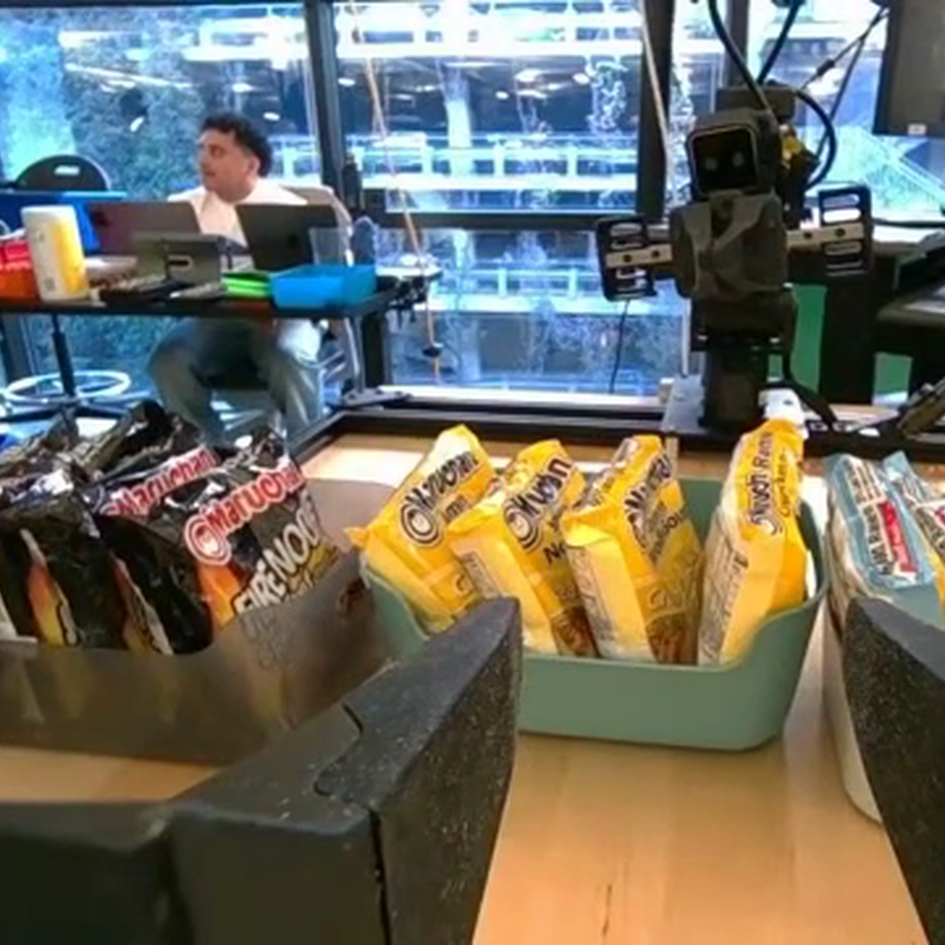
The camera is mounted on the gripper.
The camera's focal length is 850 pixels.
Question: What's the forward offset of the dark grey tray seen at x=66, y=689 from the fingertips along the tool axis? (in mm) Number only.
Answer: 207

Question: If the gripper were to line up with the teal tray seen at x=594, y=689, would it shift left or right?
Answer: left

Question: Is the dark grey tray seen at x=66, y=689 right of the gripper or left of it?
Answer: left

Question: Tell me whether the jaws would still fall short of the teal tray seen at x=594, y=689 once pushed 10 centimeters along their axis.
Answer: yes

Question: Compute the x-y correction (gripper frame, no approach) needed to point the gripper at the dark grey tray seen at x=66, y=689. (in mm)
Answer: left 236 / down 148

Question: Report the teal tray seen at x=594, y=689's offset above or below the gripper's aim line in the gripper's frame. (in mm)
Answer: down 142

